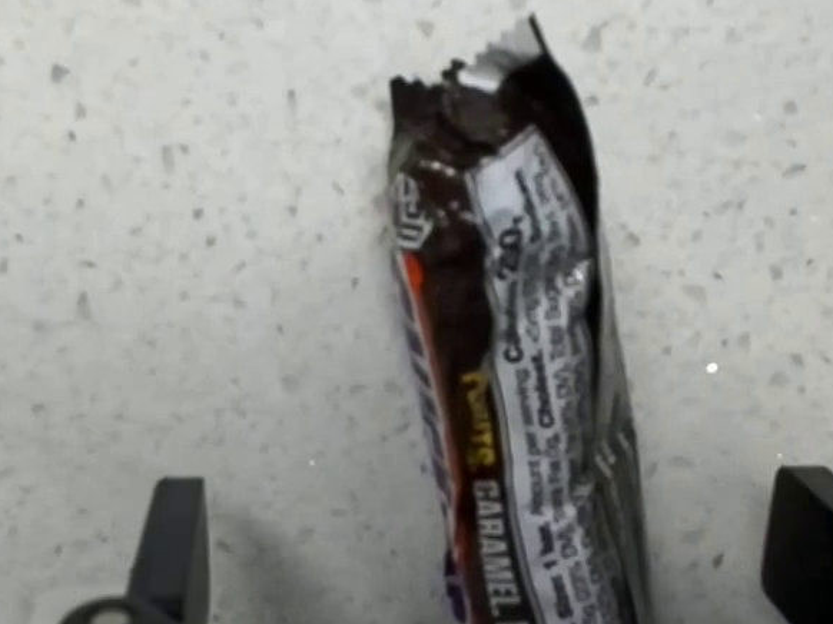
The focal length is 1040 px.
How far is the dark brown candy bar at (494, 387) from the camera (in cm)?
14.7
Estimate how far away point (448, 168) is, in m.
0.14
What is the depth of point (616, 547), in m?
0.16
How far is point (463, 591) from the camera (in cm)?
16.7
